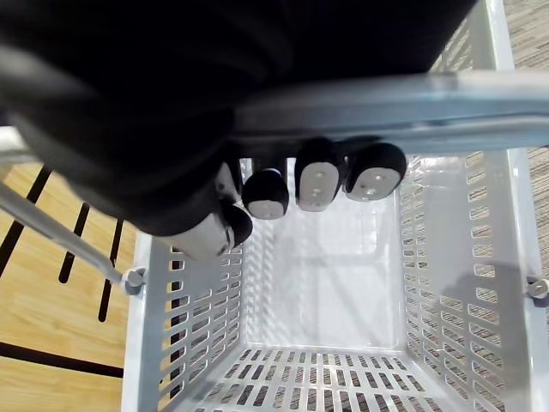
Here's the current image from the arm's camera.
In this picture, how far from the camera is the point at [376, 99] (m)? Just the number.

0.065

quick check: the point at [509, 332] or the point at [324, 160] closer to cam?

point at [324, 160]

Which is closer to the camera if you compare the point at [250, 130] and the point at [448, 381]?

point at [250, 130]

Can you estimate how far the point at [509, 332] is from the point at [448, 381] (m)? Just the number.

0.111

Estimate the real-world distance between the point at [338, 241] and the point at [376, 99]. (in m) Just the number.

0.305

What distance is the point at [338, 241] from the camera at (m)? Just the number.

0.355

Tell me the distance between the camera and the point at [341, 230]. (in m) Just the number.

0.356

